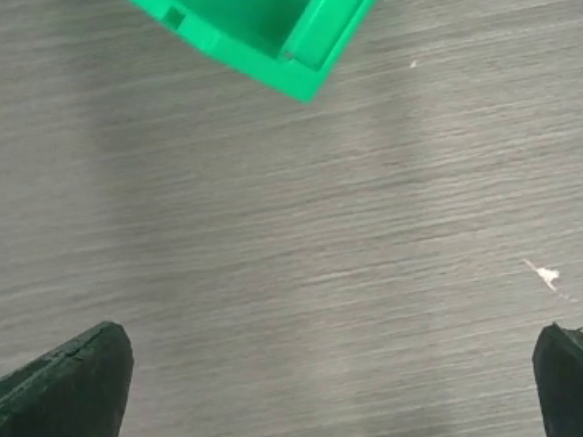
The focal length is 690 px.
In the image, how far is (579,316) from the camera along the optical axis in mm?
351

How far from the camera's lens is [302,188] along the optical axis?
0.355 m

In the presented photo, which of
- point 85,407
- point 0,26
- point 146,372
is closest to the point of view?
point 85,407

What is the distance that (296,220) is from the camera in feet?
1.178

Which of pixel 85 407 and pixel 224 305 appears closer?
pixel 85 407

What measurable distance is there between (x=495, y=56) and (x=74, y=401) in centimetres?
27.2

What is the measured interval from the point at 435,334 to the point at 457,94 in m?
0.126

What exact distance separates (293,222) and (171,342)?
0.317 ft

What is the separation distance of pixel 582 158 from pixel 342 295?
5.54 inches

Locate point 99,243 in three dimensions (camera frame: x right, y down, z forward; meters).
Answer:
(-0.100, 0.014, 0.375)

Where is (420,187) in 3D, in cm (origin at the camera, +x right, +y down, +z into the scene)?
(6.6, -1.6, 34.7)

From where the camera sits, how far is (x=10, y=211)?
0.376 meters

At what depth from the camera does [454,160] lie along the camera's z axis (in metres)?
0.342

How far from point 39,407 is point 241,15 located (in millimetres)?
263

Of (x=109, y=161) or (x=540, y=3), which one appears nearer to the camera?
(x=540, y=3)

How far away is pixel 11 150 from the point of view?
1.209ft

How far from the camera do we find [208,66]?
0.347m

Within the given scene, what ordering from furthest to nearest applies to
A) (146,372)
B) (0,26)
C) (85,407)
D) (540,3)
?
(146,372)
(0,26)
(540,3)
(85,407)

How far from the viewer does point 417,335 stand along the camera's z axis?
365 mm

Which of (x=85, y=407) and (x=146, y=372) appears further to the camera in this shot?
(x=146, y=372)

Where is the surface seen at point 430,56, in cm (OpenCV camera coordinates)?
(6.7, -7.8, 33.2)

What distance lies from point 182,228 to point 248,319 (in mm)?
60

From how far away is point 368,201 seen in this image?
35.2cm
